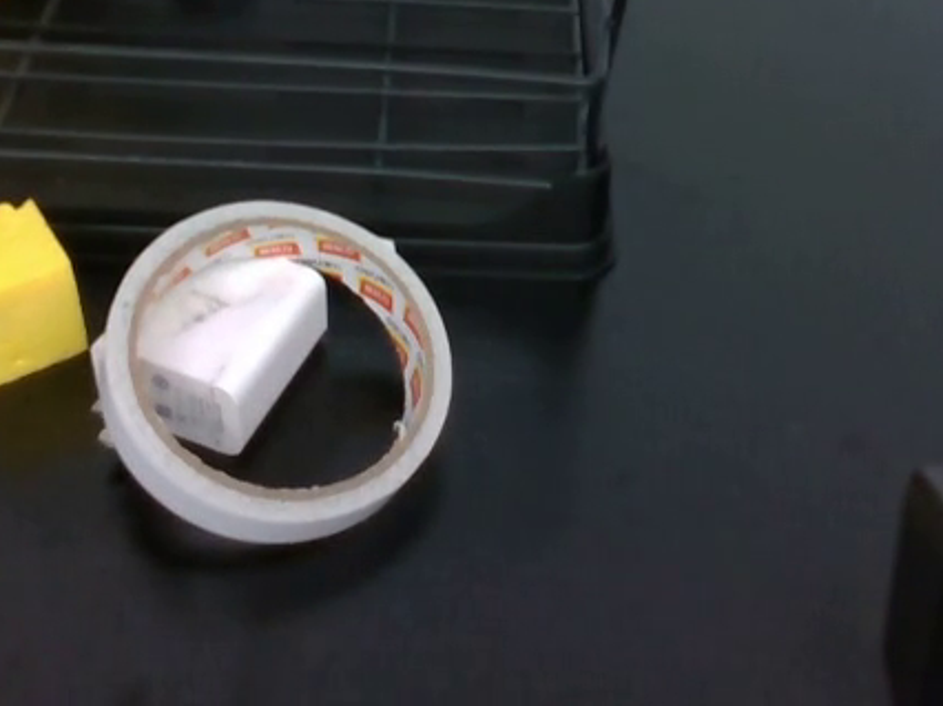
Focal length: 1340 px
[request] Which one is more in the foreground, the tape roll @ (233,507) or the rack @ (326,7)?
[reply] tape roll
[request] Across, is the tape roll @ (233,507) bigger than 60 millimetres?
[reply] Yes
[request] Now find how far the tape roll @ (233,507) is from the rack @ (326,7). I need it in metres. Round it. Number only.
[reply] 0.26
